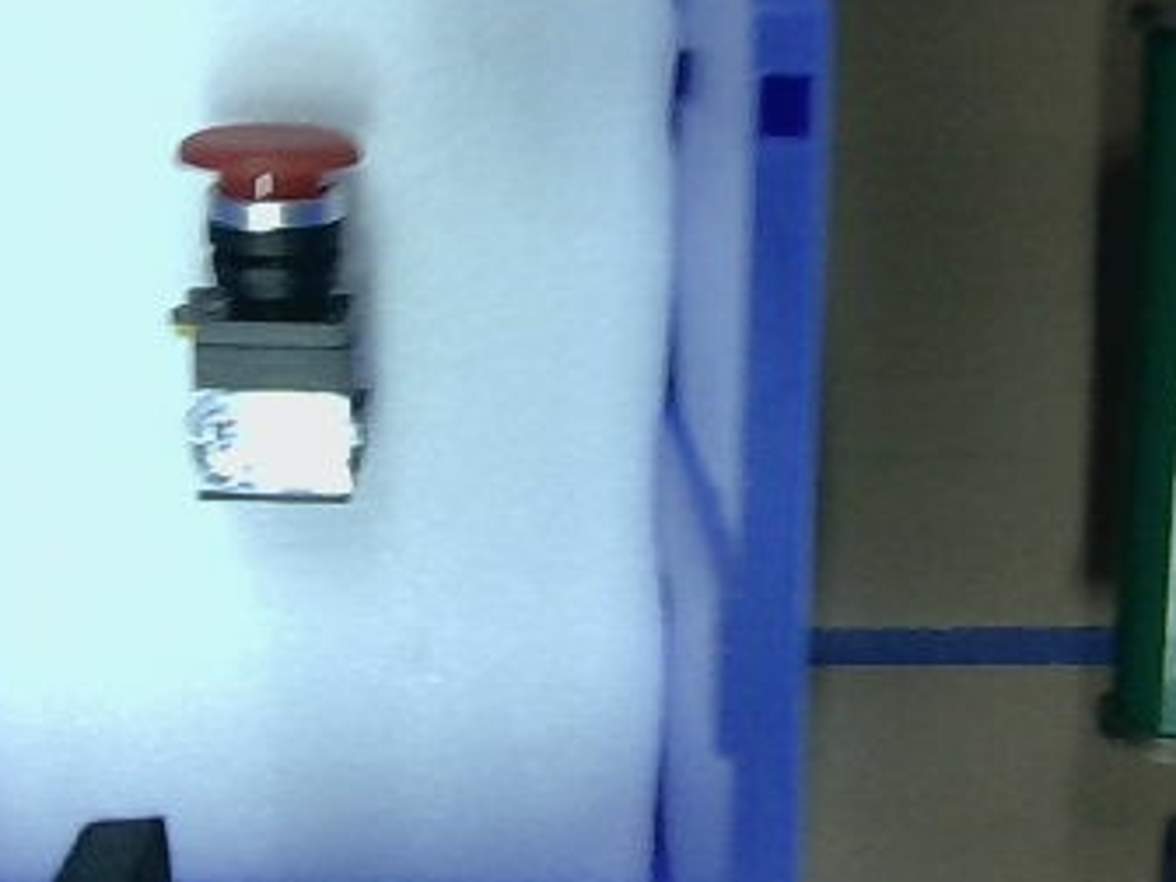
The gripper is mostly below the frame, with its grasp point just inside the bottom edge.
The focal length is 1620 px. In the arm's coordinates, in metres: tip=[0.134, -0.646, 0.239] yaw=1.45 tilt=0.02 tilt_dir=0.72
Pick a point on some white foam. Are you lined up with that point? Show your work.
White foam: at (400, 684)
Going straight down, the gripper lands at: (605, 408)
Gap right in the image ≈ -0.049 m
Gap up in the image ≈ -0.065 m
Image right, in the arm's axes = (cos(yaw), sin(yaw)) = (cos(1.45), sin(1.45)) = (0.121, 0.993)
Image up, in the arm's axes = (-sin(yaw), cos(yaw)) = (-0.993, 0.121)
Move = gap right × image right + gap up × image up = -0.049 × (0.121, 0.993) + (-0.065) × (-0.993, 0.121) = (0.059, -0.057) m
Target = tip + move = (0.134, -0.646) + (0.059, -0.057) = (0.193, -0.703) m
Length of the move = √(0.059² + (-0.057)²) = 0.082 m
Lined up (within 0.02 m)? 0.082 ≥ 0.02, so no
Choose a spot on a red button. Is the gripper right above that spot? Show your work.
Red button: at (260, 159)
Going straight down, the gripper lands at: (605, 408)
Gap right in the image ≈ -0.070 m
Gap up in the image ≈ 0.060 m
Image right, in the arm's axes = (cos(yaw), sin(yaw)) = (cos(1.45), sin(1.45)) = (0.121, 0.993)
Image up, in the arm's axes = (-sin(yaw), cos(yaw)) = (-0.993, 0.121)
Move = gap right × image right + gap up × image up = -0.070 × (0.121, 0.993) + 0.060 × (-0.993, 0.121) = (-0.068, -0.062) m
Target = tip + move = (0.134, -0.646) + (-0.068, -0.062) = (0.066, -0.708) m
Length of the move = √((-0.068)² + (-0.062)²) = 0.092 m
Lined up (within 0.02 m)? 0.092 ≥ 0.02, so no
